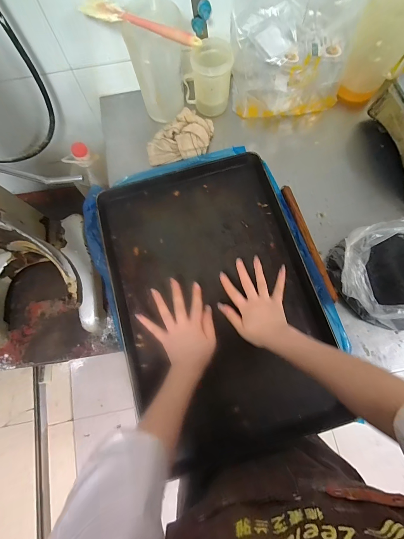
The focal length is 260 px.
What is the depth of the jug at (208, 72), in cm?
66.3
